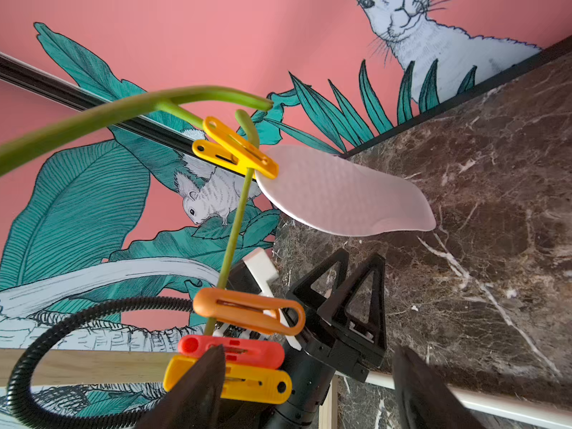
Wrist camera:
The end effector points straight at the yellow clothes peg @ (253,383) after shifting 2.6 centimetres to the left and 3.0 centimetres down.
Moving straight along its axis, the tool tip reaches the level of the yellow clothes peg @ (253,383) after 0.9 centimetres.
